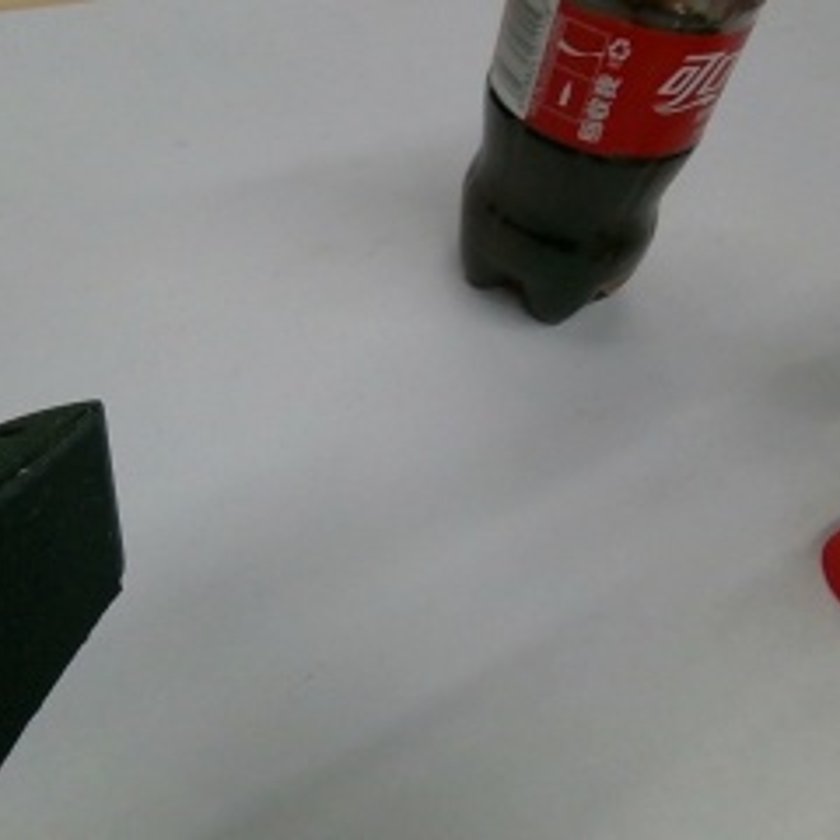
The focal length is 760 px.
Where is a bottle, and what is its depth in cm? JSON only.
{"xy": [610, 68], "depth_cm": 17.9}
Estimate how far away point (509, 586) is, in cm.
19.2
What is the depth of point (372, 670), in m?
0.174
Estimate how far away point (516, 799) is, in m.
0.162
